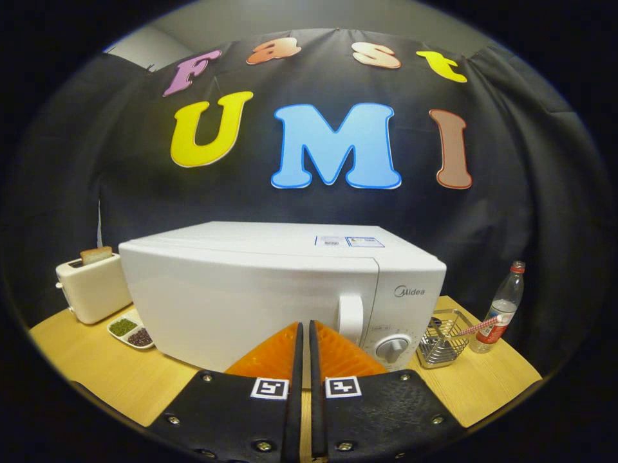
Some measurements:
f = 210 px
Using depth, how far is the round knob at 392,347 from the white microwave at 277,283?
143 mm

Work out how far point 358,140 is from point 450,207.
337 mm

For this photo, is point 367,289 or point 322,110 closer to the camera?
Point 367,289

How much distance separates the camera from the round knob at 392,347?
174 mm

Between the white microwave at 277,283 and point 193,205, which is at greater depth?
Point 193,205

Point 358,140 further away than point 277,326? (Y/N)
Y

